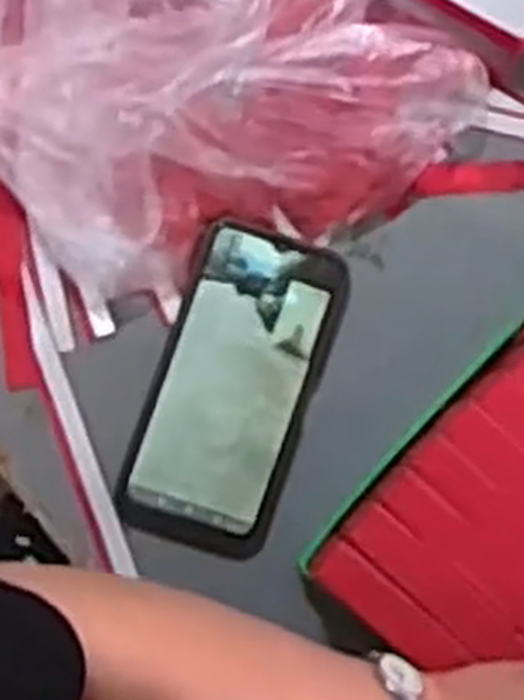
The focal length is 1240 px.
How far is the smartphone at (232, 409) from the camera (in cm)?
66.0
